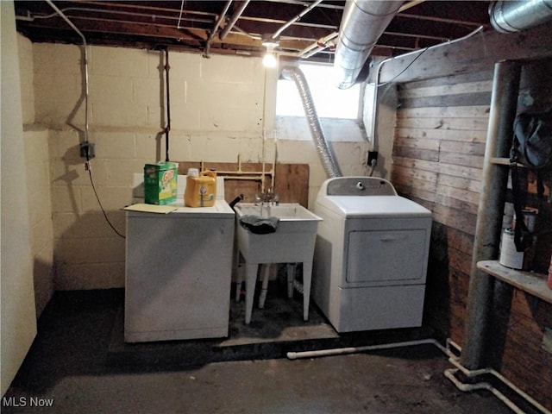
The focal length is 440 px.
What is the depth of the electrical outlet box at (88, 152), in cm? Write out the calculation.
Edges: (87, 141), (87, 161)
Real size ≈ 14.3 cm
Size in the image = 161 - 141 = 20 px
Distance = focal length × real size / size in the image = 440 × 14.3 / 20 = 314.6 cm
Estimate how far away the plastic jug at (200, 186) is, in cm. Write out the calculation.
Edges: (200, 171), (200, 207)
Real size ≈ 22.1 cm
Size in the image = 207 - 171 = 36 px
Distance = focal length × real size / size in the image = 440 × 22.1 / 36 = 270.1 cm
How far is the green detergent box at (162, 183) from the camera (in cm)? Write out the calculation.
Edges: (160, 162), (160, 205)
Real size ≈ 25.6 cm
Size in the image = 205 - 162 = 43 px
Distance = focal length × real size / size in the image = 440 × 25.6 / 43 = 262.0 cm
